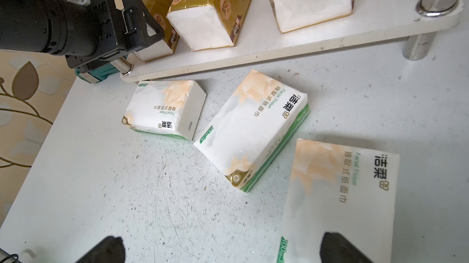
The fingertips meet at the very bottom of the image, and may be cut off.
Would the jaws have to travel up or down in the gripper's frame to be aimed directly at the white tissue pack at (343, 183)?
Down.
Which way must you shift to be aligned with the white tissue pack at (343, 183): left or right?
Right.
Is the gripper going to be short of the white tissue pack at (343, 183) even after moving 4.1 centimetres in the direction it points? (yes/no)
Yes.
